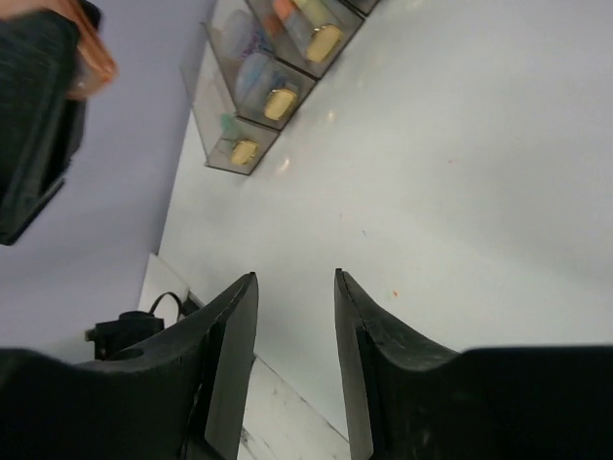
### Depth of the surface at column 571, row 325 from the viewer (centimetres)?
22.9 centimetres, roughly.

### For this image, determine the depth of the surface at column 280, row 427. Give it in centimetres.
About 40.6 centimetres.

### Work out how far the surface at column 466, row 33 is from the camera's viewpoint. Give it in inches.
12.0 inches from the camera.

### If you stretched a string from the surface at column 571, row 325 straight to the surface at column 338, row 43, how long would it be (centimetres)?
roughly 32.7 centimetres

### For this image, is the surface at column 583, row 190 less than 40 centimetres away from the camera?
Yes.

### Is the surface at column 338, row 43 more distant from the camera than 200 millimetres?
Yes.

